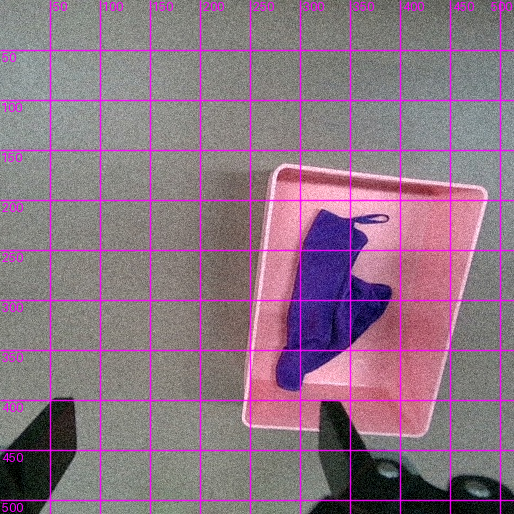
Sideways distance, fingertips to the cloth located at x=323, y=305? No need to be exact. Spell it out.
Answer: One hundred forty-three millimetres right
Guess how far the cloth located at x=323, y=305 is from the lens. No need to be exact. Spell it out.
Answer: Five hundred sixty-seven millimetres
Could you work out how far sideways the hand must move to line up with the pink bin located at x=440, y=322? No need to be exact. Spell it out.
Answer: Two hundred seventy-four millimetres right
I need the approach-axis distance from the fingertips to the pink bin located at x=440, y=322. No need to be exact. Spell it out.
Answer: Three hundred thirty-seven millimetres
